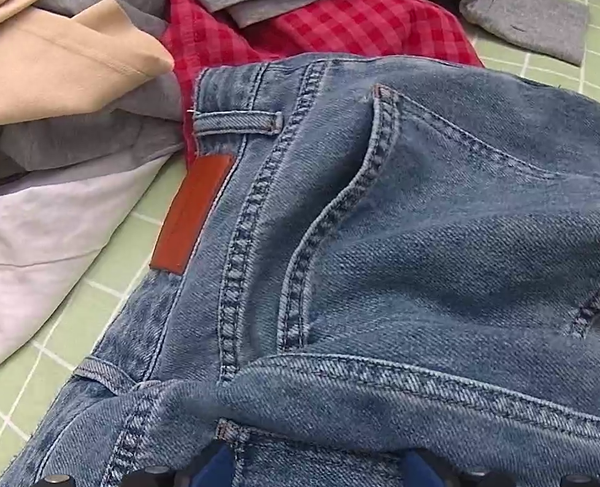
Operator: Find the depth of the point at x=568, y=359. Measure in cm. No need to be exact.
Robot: 12 centimeters
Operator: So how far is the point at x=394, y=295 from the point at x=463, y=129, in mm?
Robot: 76 millimeters
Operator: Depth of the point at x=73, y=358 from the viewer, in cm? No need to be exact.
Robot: 20 centimeters
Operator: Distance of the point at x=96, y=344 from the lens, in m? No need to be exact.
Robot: 0.18 meters
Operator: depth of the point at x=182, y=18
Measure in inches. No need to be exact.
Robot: 9 inches
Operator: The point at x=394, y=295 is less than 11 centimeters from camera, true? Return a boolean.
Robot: false
